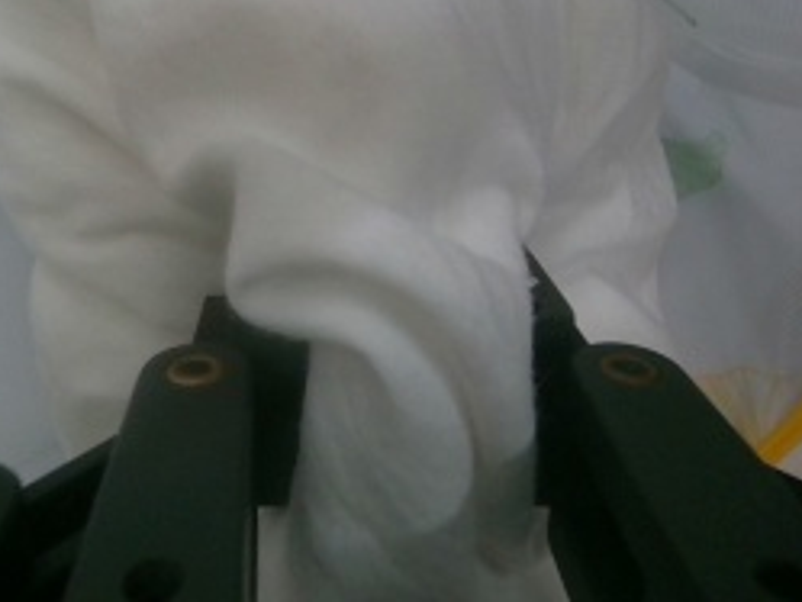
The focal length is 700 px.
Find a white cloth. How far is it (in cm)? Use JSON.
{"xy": [301, 120], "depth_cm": 8.5}
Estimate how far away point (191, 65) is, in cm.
8.7
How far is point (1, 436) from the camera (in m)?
0.144
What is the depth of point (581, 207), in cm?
11.3
